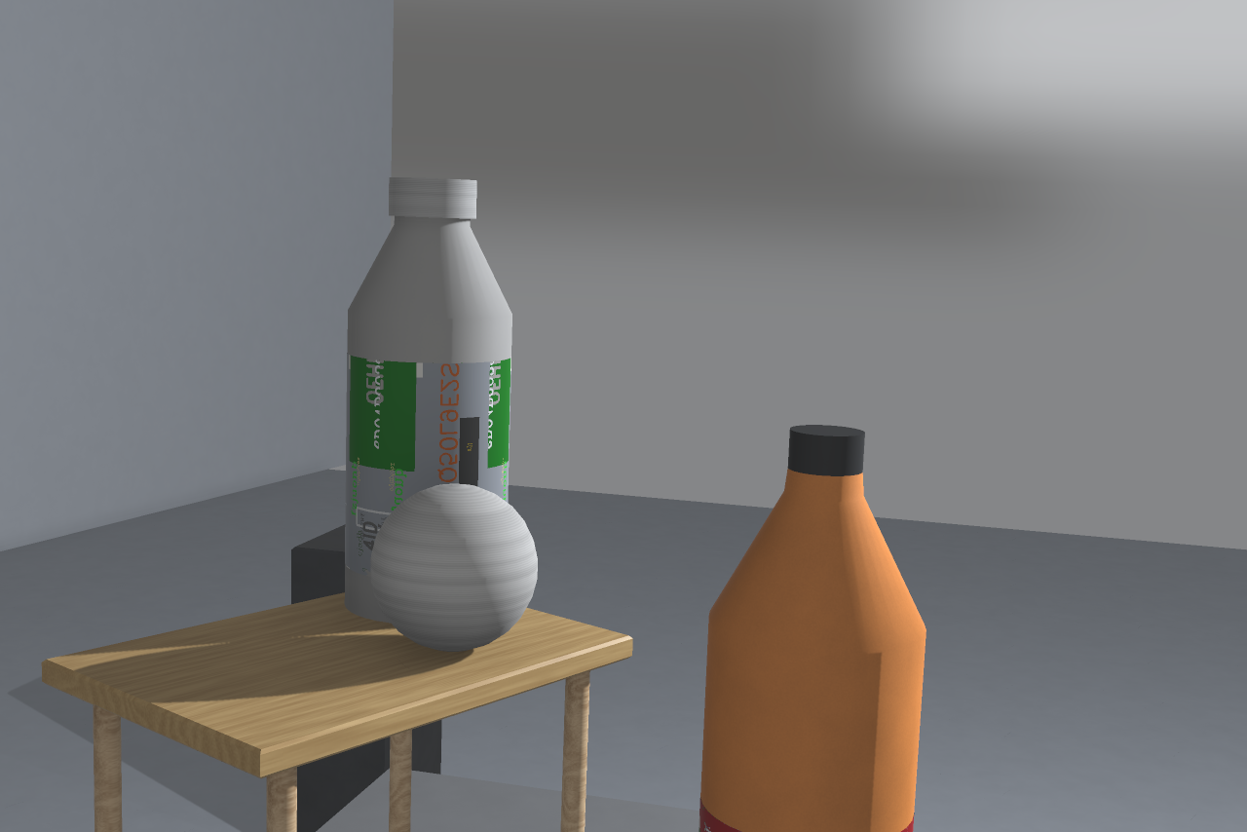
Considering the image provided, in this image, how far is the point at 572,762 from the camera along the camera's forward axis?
0.499 metres

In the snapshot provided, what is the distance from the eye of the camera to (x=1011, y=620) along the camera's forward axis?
389.6 centimetres

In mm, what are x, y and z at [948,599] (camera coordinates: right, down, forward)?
(889, 502, 4081)

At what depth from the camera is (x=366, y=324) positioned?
498mm

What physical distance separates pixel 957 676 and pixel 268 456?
283.3cm

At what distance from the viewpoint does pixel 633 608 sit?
3874 millimetres

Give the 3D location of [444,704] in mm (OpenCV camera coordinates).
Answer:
(-52, 84, 436)

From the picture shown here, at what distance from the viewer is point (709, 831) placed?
0.605 meters

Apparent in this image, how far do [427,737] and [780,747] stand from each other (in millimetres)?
1945

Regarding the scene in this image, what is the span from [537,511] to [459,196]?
179.32 inches

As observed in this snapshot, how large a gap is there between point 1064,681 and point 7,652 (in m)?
2.378

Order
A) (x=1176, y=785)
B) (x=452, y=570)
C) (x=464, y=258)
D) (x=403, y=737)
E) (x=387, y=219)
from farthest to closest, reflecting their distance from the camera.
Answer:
1. (x=387, y=219)
2. (x=1176, y=785)
3. (x=403, y=737)
4. (x=464, y=258)
5. (x=452, y=570)

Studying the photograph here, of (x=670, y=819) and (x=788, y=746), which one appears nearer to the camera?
(x=788, y=746)

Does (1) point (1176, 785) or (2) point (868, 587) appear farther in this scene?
(1) point (1176, 785)

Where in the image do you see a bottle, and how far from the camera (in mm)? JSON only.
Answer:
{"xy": [813, 662], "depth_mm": 567}

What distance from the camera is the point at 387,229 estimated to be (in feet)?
19.360

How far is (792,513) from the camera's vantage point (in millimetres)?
589

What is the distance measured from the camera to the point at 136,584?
154.78 inches
